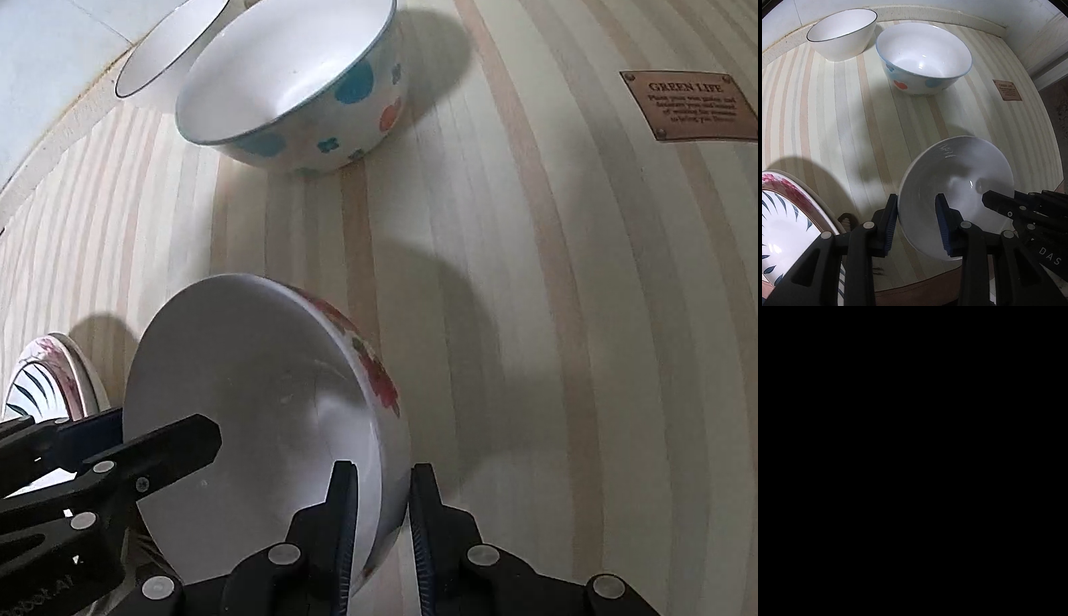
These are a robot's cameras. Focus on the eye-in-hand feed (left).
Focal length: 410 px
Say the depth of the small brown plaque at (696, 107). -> The camera is 141 millimetres from the small brown plaque at (696, 107).
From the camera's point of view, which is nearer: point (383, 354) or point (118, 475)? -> Closer: point (118, 475)
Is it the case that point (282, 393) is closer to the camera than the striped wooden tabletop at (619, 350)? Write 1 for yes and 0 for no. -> 0
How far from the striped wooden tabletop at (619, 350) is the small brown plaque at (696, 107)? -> The distance is about 132 millimetres.
